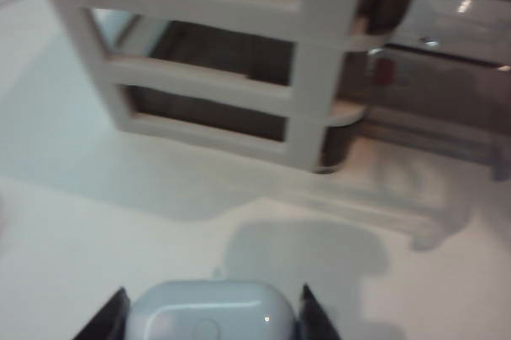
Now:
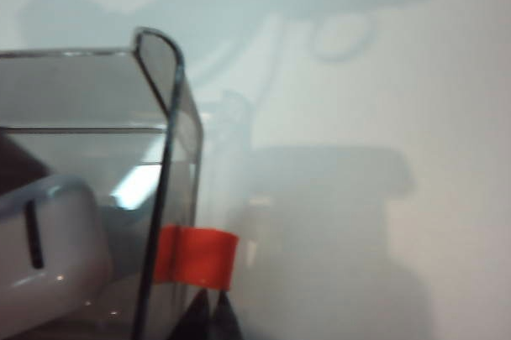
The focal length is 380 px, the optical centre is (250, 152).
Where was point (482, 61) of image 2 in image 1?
out of view
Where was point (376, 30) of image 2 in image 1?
out of view
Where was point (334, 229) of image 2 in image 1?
out of view
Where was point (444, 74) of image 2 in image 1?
out of view
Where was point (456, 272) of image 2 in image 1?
out of view
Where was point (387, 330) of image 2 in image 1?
out of view
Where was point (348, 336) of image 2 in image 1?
out of view
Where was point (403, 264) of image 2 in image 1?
out of view
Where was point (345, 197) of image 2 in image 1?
out of view
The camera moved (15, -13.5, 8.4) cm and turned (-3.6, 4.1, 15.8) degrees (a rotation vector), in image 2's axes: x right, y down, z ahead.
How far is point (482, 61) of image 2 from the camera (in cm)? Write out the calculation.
In image 1: out of view, so can't triangulate
Estimated depth ~ 20.7 cm
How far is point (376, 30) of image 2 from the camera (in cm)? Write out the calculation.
In image 1: out of view, so can't triangulate
Estimated depth ~ 22.7 cm
